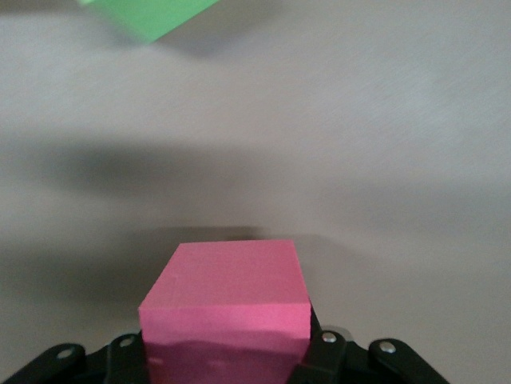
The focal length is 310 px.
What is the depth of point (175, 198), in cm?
20.0
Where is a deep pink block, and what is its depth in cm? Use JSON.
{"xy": [224, 314], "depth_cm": 10.5}
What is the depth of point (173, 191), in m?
0.199
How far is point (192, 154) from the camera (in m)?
0.194
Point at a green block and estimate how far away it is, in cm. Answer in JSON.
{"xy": [148, 19], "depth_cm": 15.2}
